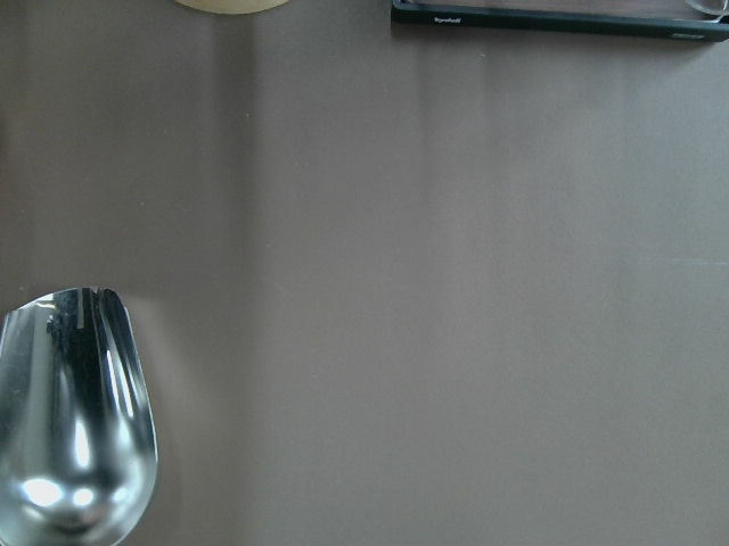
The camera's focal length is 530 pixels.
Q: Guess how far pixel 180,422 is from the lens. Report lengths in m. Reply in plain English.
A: The distance from the camera to pixel 180,422 is 0.320 metres.
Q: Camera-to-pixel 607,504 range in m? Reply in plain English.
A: Pixel 607,504 is at a depth of 0.331 metres.
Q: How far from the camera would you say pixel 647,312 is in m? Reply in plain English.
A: The picture puts pixel 647,312 at a depth of 0.328 metres.
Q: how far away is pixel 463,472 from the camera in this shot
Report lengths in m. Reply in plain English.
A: The picture puts pixel 463,472 at a depth of 0.327 metres.
